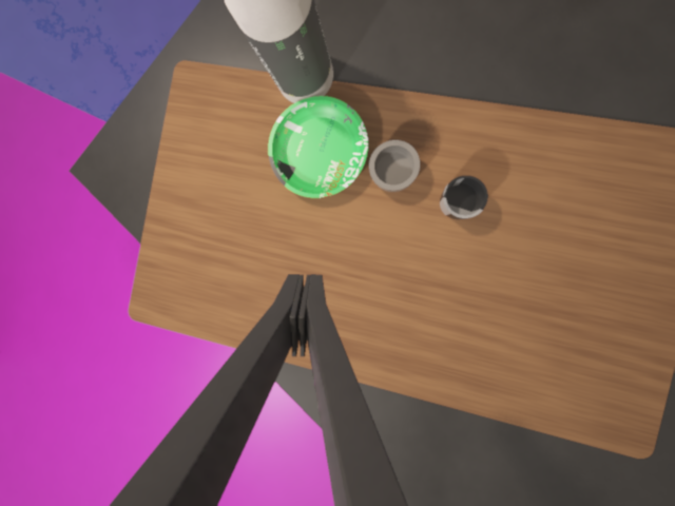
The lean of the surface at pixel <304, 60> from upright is 0°.
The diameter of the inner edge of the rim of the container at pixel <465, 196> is 3.0 centimeters.
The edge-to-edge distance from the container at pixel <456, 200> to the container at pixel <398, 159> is 2.5 centimeters.
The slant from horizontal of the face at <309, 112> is 38°.
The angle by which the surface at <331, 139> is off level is 0°.
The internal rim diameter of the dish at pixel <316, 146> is 8.3 centimeters.
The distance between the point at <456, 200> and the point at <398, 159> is 6.2 centimeters.
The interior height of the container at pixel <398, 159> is 1.5 centimeters.
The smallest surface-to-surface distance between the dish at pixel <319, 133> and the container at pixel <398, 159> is 0.5 centimeters.
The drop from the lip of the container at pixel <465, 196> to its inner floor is 2.0 centimeters.
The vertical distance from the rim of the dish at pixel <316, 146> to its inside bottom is 1.1 centimeters.
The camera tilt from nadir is 8°.
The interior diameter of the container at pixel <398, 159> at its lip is 3.3 centimeters.
